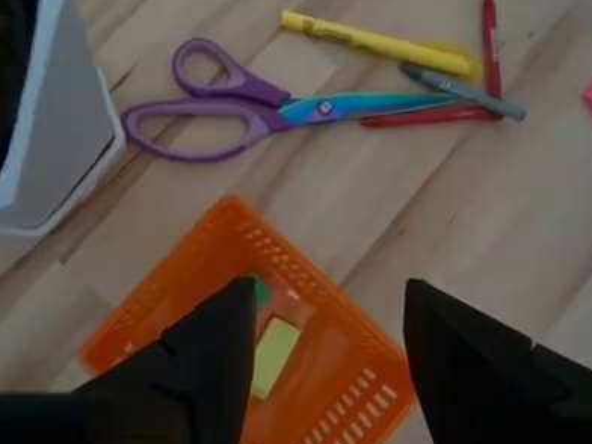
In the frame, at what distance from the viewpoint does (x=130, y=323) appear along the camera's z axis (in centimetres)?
27.3

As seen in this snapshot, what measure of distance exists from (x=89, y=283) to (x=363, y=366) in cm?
17.5

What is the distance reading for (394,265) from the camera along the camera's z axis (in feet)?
1.058

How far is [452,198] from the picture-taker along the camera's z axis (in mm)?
330

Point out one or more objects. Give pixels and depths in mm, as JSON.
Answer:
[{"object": "orange bin", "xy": [326, 375], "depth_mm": 311}, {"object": "grey pen", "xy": [461, 92], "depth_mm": 321}, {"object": "red crayon", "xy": [491, 29], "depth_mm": 331}, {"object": "yellow stick", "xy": [379, 44], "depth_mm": 313}]

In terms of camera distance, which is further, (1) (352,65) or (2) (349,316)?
(1) (352,65)

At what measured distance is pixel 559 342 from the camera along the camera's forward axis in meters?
0.345

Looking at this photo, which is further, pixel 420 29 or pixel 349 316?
pixel 420 29

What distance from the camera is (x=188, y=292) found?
29.5 cm

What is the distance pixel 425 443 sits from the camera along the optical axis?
12.83 inches

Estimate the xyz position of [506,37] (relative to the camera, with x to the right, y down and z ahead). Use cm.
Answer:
(14.6, -12.8, 33.8)

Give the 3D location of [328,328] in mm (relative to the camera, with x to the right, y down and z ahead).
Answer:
(20, 68, 311)

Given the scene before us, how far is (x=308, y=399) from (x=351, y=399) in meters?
0.028

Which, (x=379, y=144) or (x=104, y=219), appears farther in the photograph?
(x=379, y=144)

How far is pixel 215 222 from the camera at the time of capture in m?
0.264

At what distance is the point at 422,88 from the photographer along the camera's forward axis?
1.069 ft

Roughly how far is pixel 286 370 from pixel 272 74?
18.6 cm

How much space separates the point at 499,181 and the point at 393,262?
9.4cm
